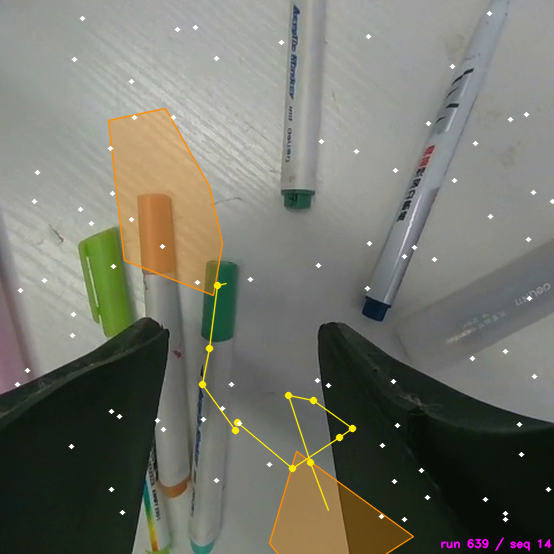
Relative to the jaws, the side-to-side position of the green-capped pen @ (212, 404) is 1.2 cm left.
